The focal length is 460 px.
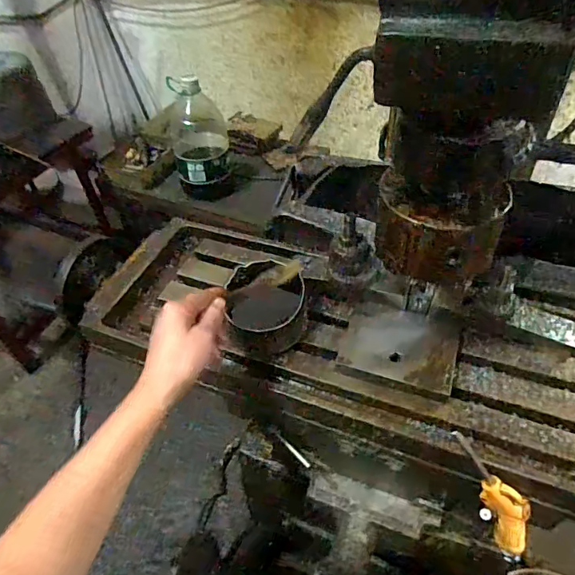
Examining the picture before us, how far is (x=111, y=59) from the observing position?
2.004m

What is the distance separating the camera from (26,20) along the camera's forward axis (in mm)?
1883

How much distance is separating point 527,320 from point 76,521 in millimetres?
483

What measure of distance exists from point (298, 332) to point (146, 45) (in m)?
1.949

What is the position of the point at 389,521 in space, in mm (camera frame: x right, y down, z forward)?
(130, 298, 586)

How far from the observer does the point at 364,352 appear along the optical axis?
20.92 inches

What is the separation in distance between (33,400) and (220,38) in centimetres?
156.8

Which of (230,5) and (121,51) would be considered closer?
(230,5)

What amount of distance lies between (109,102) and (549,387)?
2.121 m

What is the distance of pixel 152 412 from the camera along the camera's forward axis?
0.391 metres

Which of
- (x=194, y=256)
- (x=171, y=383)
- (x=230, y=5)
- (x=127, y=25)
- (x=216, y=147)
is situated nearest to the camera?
(x=171, y=383)

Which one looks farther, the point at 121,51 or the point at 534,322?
the point at 121,51

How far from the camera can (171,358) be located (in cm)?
40.8

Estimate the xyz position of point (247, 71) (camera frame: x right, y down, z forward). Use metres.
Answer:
(-0.163, -0.876, 1.833)

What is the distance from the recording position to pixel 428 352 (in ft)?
1.706

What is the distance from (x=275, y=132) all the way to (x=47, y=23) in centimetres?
110.2

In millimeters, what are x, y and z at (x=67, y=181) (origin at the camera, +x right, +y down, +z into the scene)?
(-818, -394, 1696)

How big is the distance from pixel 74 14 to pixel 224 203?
44.36 inches

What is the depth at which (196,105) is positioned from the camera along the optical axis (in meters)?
1.350

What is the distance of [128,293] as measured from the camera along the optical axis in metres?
0.659

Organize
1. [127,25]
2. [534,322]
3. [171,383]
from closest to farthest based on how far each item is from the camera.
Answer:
[171,383] < [534,322] < [127,25]

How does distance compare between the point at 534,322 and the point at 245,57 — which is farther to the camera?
the point at 245,57

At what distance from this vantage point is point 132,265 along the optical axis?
69.2 centimetres
